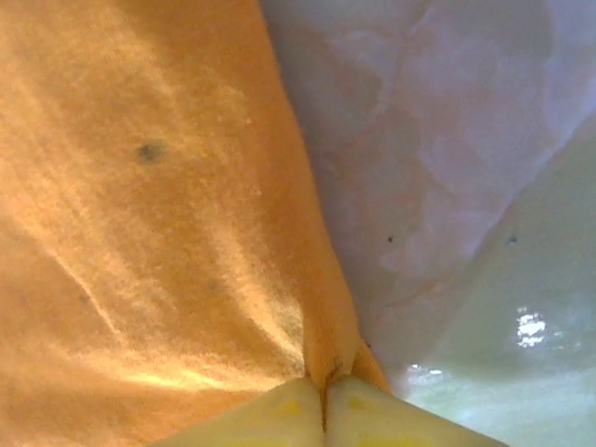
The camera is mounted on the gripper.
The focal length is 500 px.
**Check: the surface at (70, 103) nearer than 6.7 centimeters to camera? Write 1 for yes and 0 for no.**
0

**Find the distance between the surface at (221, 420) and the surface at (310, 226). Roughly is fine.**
4 centimeters.

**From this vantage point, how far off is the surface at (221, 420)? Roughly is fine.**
8 centimeters.

